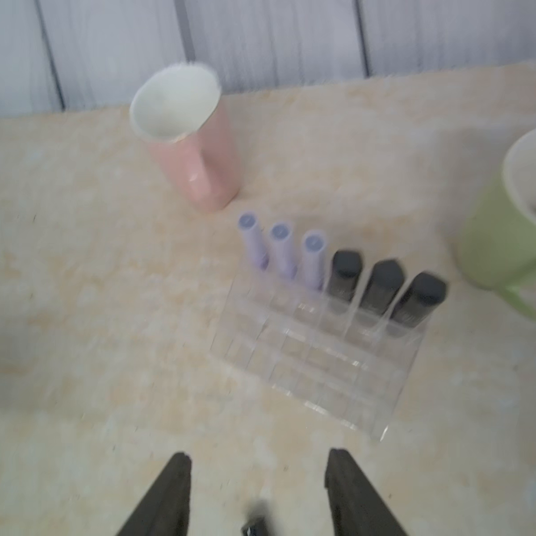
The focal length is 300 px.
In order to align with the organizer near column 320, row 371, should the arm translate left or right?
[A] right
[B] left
[A] right
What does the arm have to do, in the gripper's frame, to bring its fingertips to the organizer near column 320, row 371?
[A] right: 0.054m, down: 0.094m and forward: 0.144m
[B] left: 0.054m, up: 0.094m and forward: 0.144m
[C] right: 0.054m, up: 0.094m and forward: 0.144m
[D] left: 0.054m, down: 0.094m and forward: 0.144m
[A] right: 0.054m, down: 0.094m and forward: 0.144m
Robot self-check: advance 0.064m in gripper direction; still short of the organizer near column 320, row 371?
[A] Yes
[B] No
[A] Yes
